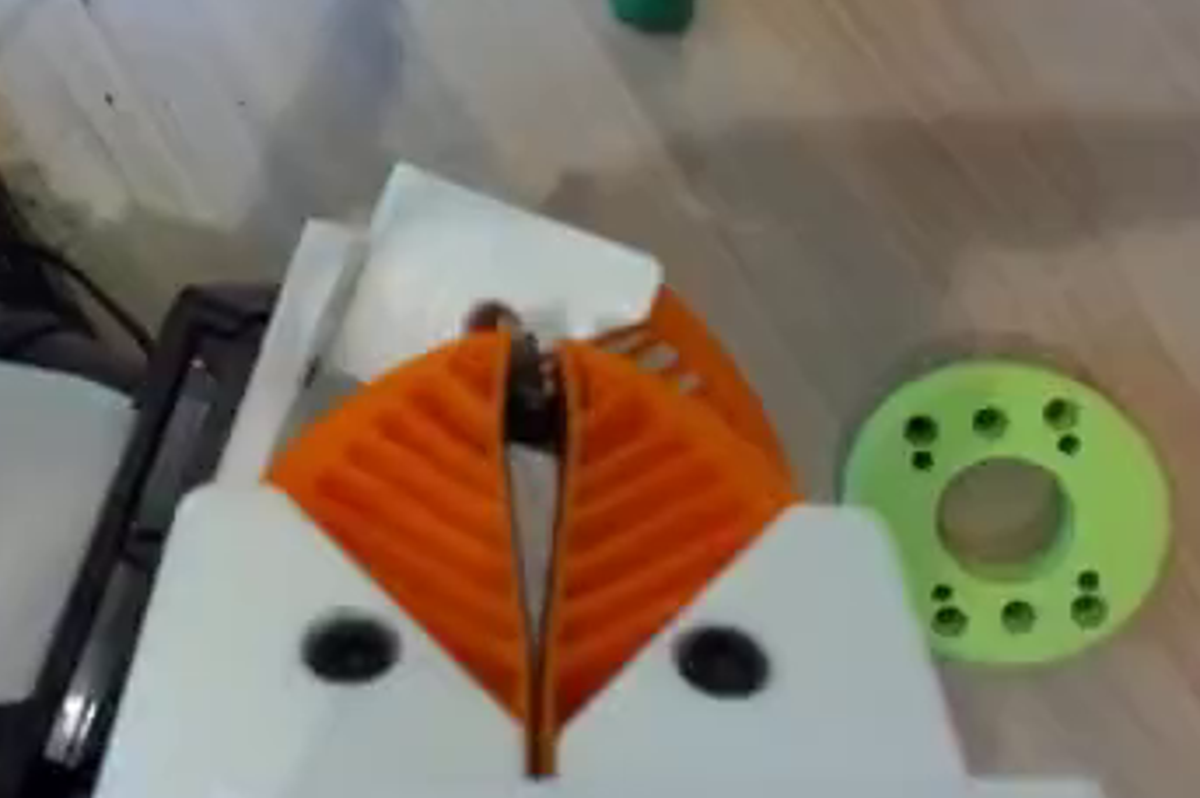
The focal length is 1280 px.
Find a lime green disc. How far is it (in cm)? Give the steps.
Location: (1023, 603)
Edge pixels: (937, 373), (1098, 640)
Size in the image = sqrt((1098 - 937)**2 + (640 - 373)**2) = 312 px
True size ~ 9.0 cm
Depth = focal length * true size / size in the image = 1280 * 9.0 / 312 = 36.9 cm
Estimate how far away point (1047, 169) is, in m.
0.376
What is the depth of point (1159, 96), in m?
0.368
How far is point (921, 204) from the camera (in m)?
0.385
